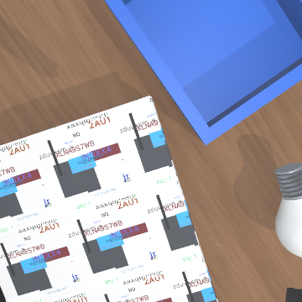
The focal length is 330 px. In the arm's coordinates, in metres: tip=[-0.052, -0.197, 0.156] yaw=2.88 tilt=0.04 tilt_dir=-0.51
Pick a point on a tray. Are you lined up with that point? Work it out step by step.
Tray: at (227, 52)
Where the gripper would land: (138, 202)
Gap right in the picture ≈ 0.050 m
Gap up in the picture ≈ 0.090 m
Picture right, in the arm's axes = (cos(yaw), sin(yaw)) = (cos(2.88), sin(2.88)) = (-0.966, 0.259)
Picture up, in the arm's axes = (-sin(yaw), cos(yaw)) = (-0.259, -0.966)
Move = gap right × picture right + gap up × picture up = 0.050 × (-0.966, 0.259) + 0.090 × (-0.259, -0.966) = (-0.072, -0.074) m
Goal = tip + move = (-0.052, -0.197) + (-0.072, -0.074) = (-0.124, -0.271) m
Length of the move = √((-0.072)² + (-0.074)²) = 0.103 m
Lined up (within 0.02 m)? 0.103 ≥ 0.02, so no
